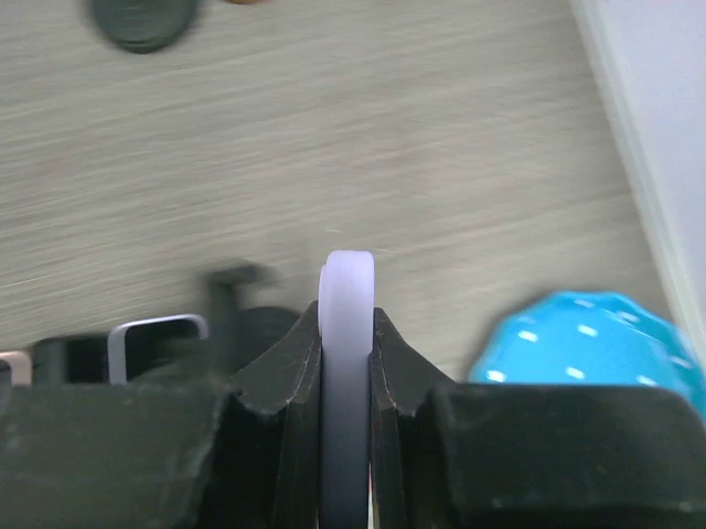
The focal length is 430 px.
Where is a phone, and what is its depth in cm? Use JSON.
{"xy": [136, 342], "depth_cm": 35.9}
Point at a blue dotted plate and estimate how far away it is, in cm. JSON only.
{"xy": [577, 336], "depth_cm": 36.1}
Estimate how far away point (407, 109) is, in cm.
40.0
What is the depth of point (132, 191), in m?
0.390
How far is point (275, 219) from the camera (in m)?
0.386
